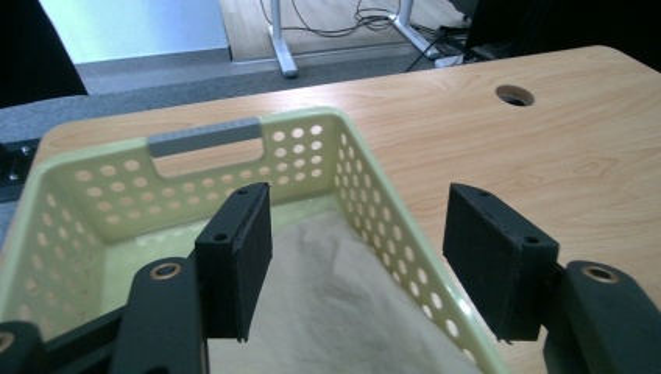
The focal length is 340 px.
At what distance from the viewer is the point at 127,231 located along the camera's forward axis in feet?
0.878

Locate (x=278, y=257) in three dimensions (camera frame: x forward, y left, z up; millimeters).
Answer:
(243, 37, -51)

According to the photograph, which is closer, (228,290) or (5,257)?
(228,290)

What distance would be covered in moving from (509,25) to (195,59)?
4.753 ft

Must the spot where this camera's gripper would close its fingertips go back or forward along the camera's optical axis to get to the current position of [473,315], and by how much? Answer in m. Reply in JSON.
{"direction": "forward", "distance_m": 0.046}

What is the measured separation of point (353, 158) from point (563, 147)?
0.273 metres

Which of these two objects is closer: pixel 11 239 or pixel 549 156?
pixel 11 239

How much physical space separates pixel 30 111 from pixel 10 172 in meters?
0.429

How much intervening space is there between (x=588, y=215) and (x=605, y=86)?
270 mm

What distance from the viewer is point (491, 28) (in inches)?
58.34

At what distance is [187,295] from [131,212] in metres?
0.236

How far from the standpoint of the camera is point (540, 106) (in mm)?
427

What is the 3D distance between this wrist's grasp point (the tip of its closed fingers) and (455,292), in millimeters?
87

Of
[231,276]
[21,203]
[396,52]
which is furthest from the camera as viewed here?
[396,52]

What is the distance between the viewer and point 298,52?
181.2 cm

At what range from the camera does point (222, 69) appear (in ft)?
5.403

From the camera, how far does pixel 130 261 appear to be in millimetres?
258

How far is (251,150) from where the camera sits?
35.1 cm

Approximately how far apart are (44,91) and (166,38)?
62.8 centimetres

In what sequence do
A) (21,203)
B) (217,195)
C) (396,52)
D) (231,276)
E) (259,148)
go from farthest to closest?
(396,52) > (259,148) > (217,195) > (21,203) > (231,276)

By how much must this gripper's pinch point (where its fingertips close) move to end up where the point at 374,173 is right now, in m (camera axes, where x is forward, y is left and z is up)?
(0.108, -0.020, 0.016)

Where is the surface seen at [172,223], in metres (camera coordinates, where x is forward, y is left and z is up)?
(0.279, 0.131, -0.030)

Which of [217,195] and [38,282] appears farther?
[217,195]

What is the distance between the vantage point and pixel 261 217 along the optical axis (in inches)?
3.57

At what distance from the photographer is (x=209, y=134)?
0.240 m

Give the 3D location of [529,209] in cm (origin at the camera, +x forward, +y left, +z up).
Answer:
(31.2, -18.4, -2.1)

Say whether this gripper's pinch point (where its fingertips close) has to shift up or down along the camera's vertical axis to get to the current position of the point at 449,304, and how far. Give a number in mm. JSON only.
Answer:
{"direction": "down", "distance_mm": 51}
